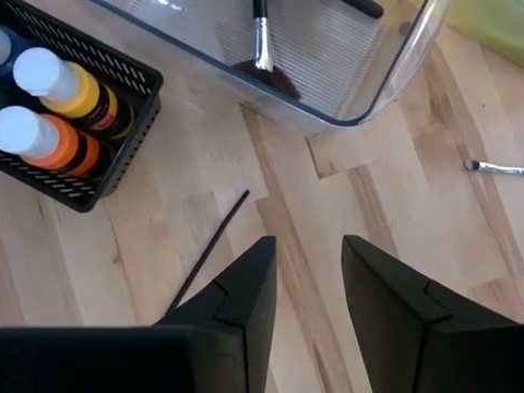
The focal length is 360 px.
Query: Of the two sideways gaps around the matt black plastic basket at pixel <130, 76>, is the gap to the left border the smaller one?
Result: yes
Query: If the robot turns its camera a little to the left, does the yellow plastic bin at pixel <516, 28> move toward the middle of the view?
Result: no
Query: After the wrist spins the camera 180 degrees about its viewing axis, where does the yellow plastic bin at pixel <516, 28> appear, right or left?
Result: left
